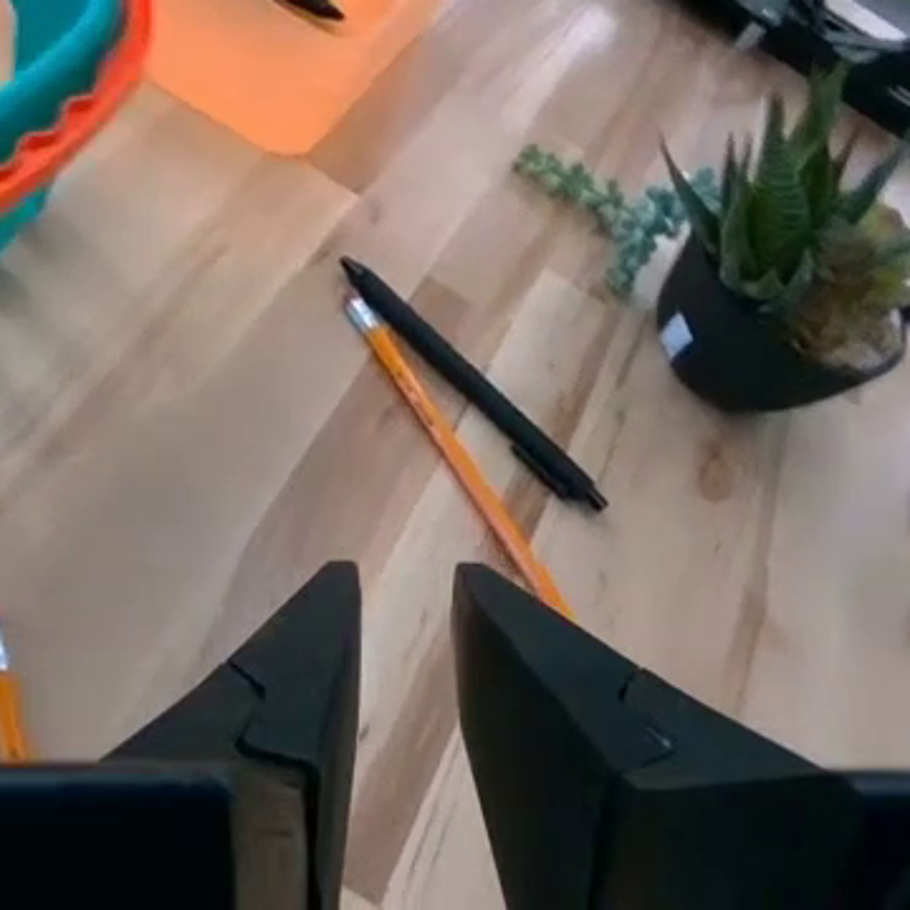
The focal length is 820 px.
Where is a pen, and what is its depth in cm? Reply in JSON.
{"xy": [549, 463], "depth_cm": 32.6}
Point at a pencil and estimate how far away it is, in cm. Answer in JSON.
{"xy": [365, 317], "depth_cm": 33.7}
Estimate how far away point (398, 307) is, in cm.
34.2
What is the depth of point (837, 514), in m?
0.38
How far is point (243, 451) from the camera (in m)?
0.29
